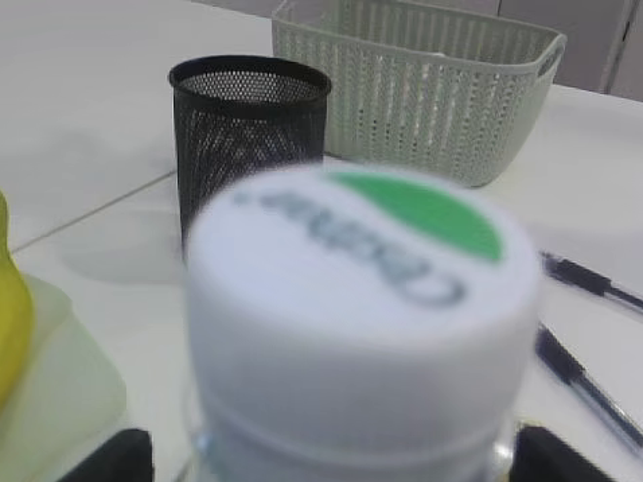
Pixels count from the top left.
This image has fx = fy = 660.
How should I move, left or right, to get my gripper in line with the basket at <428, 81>?
A) right
B) left
=> A
In a straight line, how far is the pen holder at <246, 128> from the fingertips?
A) 11.2 cm
B) 47.7 cm
C) 23.1 cm
D) 98.6 cm
=> C
how far ahead of the gripper tips is the basket along its axis
A) 37.8 cm
B) 7.9 cm
C) 17.3 cm
=> A
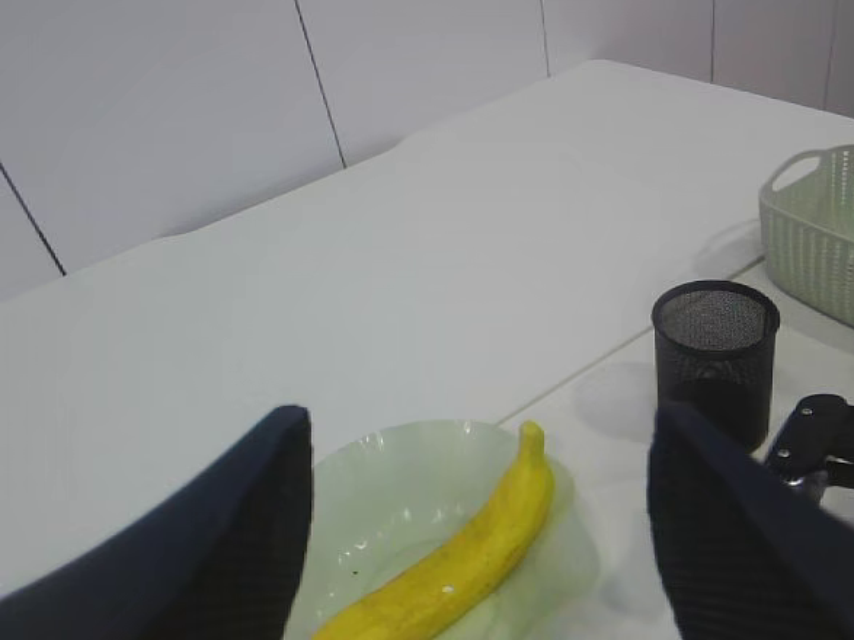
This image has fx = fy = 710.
How should I move, left or right, to get my gripper in line with the holder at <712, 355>?
A) right
B) left
=> A
how far ahead of the gripper tips is the holder along its axis
A) 10.0 cm
B) 57.5 cm
C) 32.1 cm
D) 17.9 cm
=> C
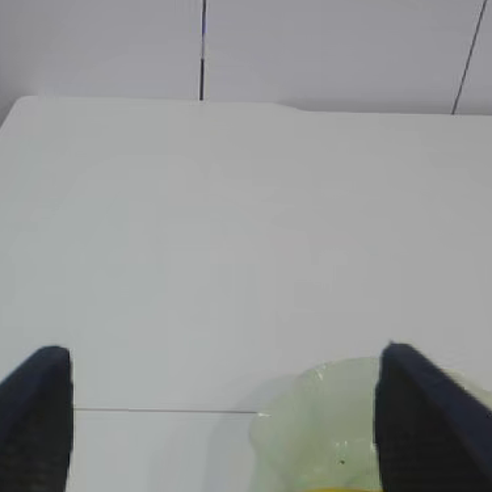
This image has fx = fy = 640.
How should I move, left or right, to get my gripper in line with the plate at <318, 427>?
A) left
B) right
=> B
how far ahead of the gripper tips is the plate at <318, 427> along its axis
A) 60.2 cm
B) 29.2 cm
C) 14.1 cm
=> B
